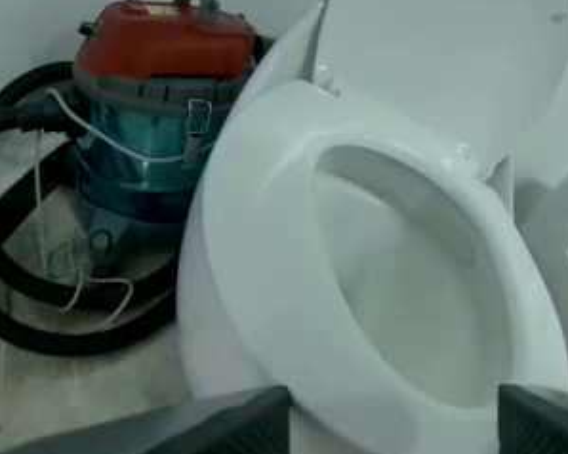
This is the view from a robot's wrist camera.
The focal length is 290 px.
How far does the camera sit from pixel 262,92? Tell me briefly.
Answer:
Approximately 12 in.
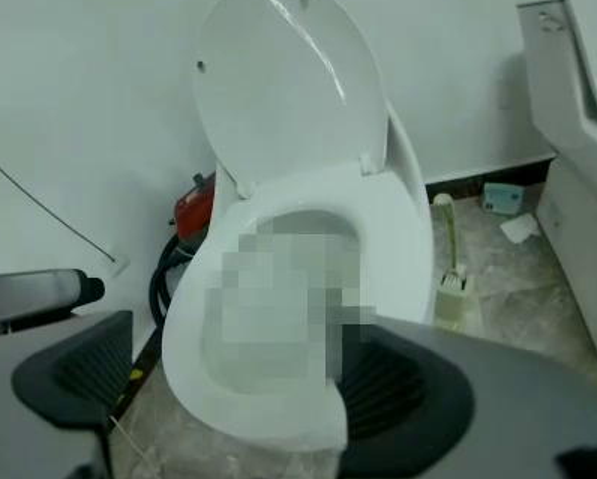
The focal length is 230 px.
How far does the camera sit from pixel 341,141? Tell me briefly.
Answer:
Approximately 15 in.
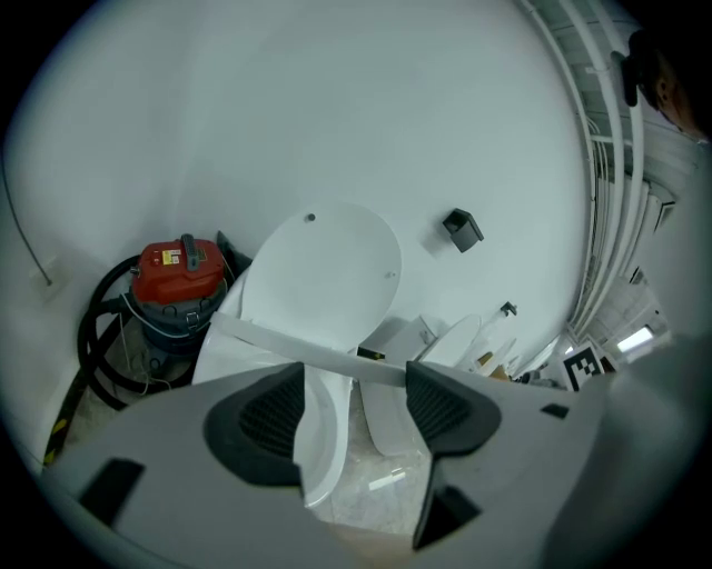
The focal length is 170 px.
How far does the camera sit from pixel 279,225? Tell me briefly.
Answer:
Approximately 25 in.
